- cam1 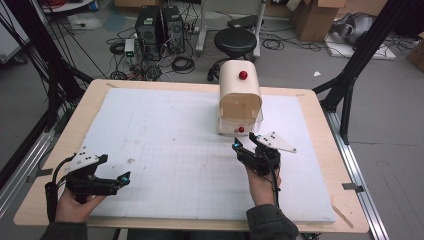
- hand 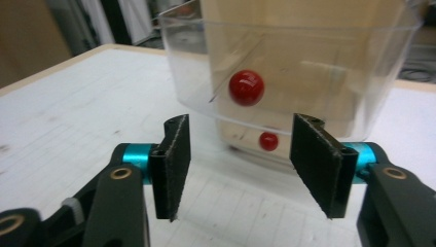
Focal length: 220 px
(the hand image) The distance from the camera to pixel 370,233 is 7 centimeters.
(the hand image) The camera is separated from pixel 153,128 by 31 centimeters.
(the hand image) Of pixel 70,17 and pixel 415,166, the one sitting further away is pixel 70,17.
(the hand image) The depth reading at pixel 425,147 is 24 centimeters.
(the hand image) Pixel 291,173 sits 23 centimeters from the camera.
